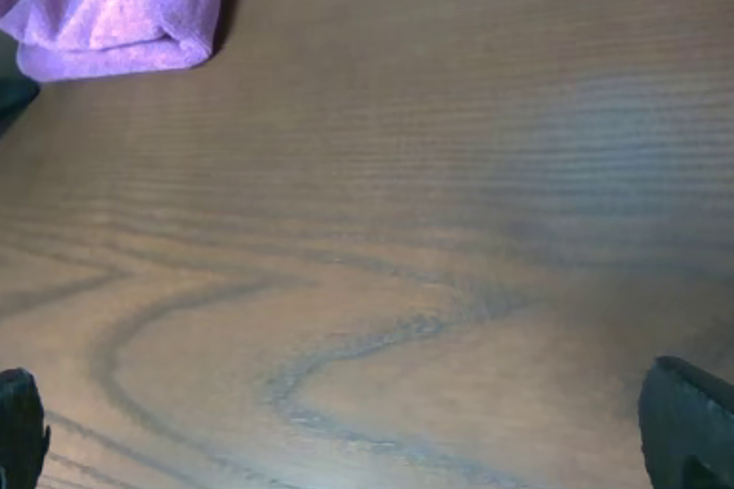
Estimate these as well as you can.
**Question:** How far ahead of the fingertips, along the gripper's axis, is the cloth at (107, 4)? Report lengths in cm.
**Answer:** 27.6 centimeters

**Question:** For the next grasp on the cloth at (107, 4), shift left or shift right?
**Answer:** left

